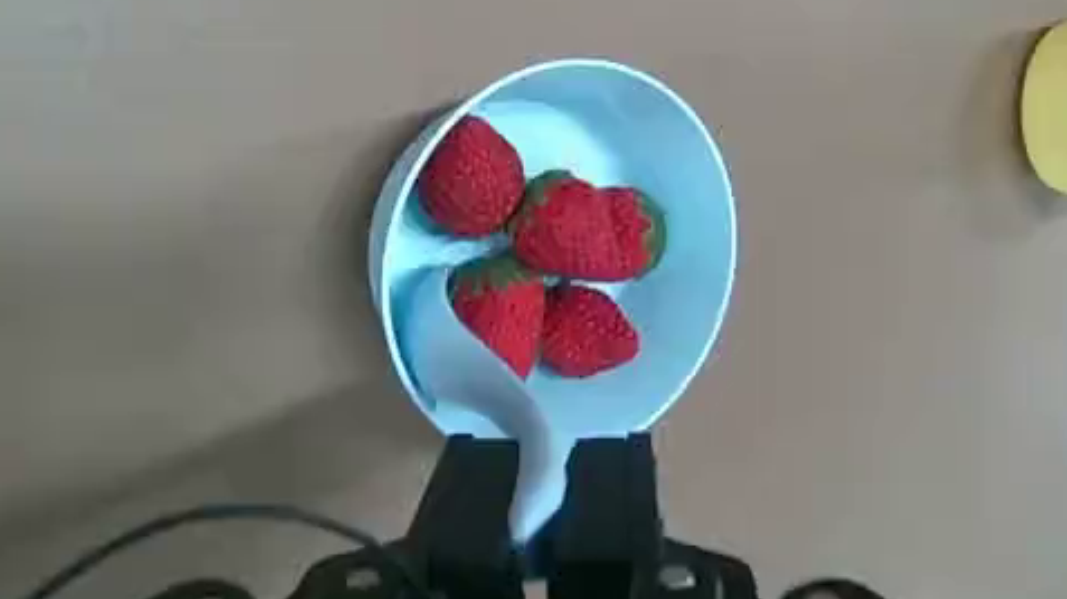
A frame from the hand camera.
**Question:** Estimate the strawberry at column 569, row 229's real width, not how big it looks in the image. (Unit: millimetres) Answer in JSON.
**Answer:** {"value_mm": 28}

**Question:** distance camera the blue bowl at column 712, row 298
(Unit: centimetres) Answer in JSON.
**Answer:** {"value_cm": 28.7}

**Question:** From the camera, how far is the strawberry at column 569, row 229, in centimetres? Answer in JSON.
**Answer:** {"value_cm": 25.6}

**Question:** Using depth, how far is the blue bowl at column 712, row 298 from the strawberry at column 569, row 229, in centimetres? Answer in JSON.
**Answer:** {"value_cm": 6.0}

